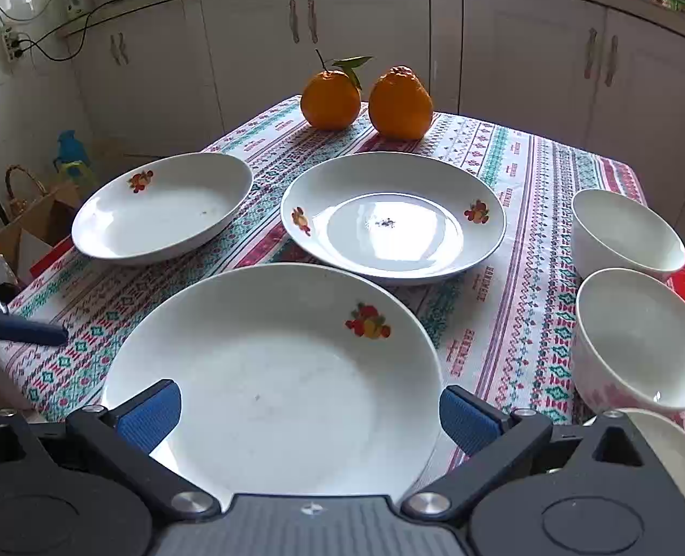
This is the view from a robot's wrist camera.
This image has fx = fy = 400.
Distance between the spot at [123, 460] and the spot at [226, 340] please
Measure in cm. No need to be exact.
Approximately 19 cm
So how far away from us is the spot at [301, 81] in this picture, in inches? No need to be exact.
Approximately 46 in
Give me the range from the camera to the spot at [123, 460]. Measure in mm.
Approximately 63 mm
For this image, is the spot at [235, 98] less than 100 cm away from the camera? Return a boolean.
False
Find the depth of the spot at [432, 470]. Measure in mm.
Approximately 190 mm
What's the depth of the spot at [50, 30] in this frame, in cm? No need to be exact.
Approximately 120 cm
